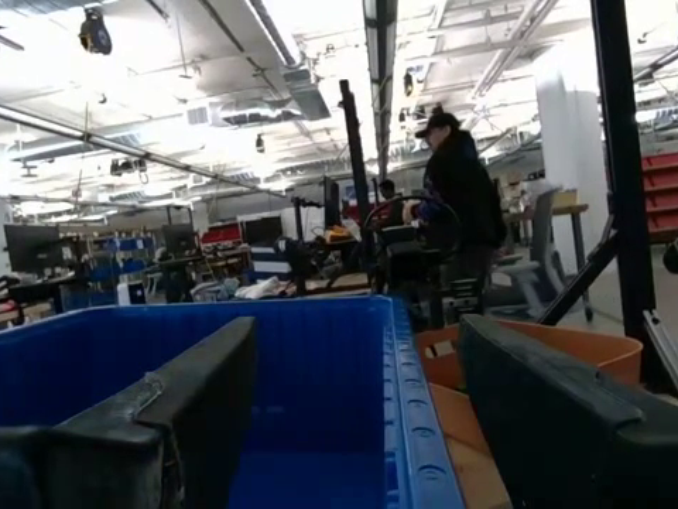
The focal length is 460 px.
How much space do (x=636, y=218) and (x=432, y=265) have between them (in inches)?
13.67

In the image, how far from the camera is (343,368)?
0.430 m

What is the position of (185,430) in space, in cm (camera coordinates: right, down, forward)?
(-2.1, 2.5, 6.3)

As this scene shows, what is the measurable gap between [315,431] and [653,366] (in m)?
0.566

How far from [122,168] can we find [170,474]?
6.572 m

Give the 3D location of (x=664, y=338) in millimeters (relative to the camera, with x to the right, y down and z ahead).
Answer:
(479, 124, 683)

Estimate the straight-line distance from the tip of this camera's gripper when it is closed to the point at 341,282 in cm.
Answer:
244.9

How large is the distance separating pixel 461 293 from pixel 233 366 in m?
0.564

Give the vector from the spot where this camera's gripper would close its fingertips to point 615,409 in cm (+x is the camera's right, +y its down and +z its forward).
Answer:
(3.2, 0.2, -4.5)

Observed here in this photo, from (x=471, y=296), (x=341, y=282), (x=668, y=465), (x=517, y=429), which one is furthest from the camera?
(x=341, y=282)

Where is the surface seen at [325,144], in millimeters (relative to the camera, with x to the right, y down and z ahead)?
(-190, -1498, 6288)

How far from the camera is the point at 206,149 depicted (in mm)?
6073

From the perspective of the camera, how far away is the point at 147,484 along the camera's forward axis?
52mm

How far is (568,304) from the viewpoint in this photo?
742 mm

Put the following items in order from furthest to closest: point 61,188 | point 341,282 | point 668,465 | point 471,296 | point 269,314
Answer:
1. point 61,188
2. point 341,282
3. point 471,296
4. point 269,314
5. point 668,465

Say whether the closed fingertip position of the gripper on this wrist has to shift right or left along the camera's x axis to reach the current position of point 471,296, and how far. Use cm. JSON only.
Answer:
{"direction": "right", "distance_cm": 16.9}

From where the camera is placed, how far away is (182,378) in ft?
0.233

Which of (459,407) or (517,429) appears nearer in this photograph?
(517,429)

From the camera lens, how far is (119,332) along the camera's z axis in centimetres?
46.1

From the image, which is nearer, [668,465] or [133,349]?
[668,465]

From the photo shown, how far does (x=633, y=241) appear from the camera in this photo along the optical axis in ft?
2.366

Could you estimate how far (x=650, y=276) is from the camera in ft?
2.364

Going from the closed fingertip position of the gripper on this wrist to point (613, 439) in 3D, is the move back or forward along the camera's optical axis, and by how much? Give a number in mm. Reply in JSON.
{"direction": "back", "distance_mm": 50}

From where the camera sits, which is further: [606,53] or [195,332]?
[606,53]

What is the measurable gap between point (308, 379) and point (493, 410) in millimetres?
353

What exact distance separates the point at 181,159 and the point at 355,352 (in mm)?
6123

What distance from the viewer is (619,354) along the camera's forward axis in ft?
1.749
